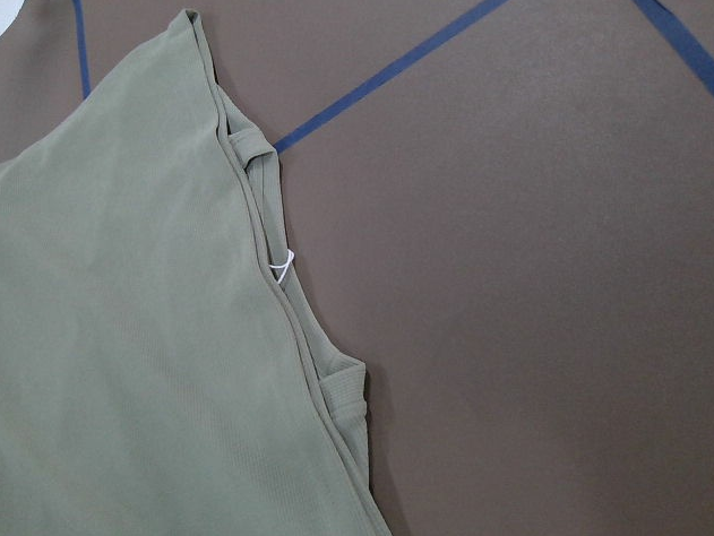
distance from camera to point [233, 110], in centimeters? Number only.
38.8
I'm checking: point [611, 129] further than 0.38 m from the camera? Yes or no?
No.
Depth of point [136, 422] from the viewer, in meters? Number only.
0.343
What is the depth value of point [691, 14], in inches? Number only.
10.0
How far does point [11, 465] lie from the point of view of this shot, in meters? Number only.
0.381
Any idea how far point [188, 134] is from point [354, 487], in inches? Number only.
11.4
